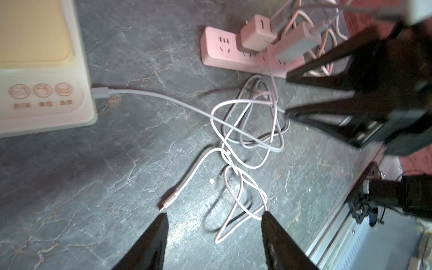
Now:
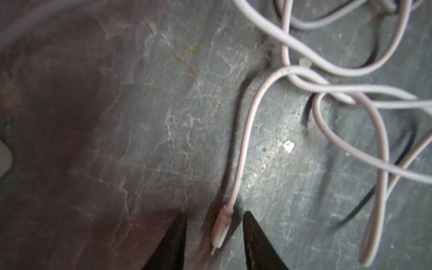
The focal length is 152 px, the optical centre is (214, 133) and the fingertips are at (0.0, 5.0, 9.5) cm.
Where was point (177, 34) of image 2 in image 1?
[191, 117]
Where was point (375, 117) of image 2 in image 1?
[241, 184]
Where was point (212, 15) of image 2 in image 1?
[205, 119]
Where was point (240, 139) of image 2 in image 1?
[194, 166]
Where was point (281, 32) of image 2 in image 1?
[223, 138]
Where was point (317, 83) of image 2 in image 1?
[229, 161]
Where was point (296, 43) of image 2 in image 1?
[227, 144]
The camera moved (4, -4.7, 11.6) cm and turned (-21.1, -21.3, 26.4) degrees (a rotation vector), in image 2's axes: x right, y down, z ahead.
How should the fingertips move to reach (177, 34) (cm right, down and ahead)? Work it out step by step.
In image 1: (191, 117)
Lens distortion: small
With the camera's turn undone = (191, 117) rotated by (21.1, 21.3, -26.4) degrees = (228, 57)
Parallax in x = 228 - 177 = 51 px
Pixels from centre = 228 - 214 = 14 px
Depth = (focal length * move right - pixels from centre * move ahead) / parallax = (152 * 4 - 14 * 11.6) / 51 = (608 - 162.4) / 51 = 445.6 / 51 = 8.7 cm
Right of the camera ~ -2.1 cm
Down from the camera ~ -5.4 cm
From the fingertips = (right, down, depth) - fingertips = (-2.1, -5.4, 8.7) - (0.0, 5.0, 9.5) = (-2.1, -10.4, -0.8) cm
Between the fingers? no
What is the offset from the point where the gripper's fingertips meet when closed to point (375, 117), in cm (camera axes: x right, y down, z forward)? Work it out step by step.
In image 1: (241, 184)
Lens distortion: small
With the camera's turn undone = (241, 184) rotated by (21.1, 21.3, -26.4) degrees = (313, 97)
Parallax in x = 313 - 375 = -62 px
Pixels from centre = 313 - 214 = 99 px
Depth = (focal length * move right - pixels from centre * move ahead) / parallax = (152 * 4 - 99 * 11.6) / (-62) = (608 - 1148.4) / (-62) = -540.4 / (-62) = 8.7 cm
Right of the camera = (x - centre x) * depth / focal length = (375 - 214) * 8.7 / 152 = 9.2 cm
Down from the camera = (y - centre y) * depth / focal length = (117 - 133) * 8.7 / 152 = -0.9 cm
From the fingertips = (right, down, depth) - fingertips = (9.2, -0.9, 8.7) - (0.0, 5.0, 9.5) = (9.2, -5.9, -0.8) cm
Between the fingers? no
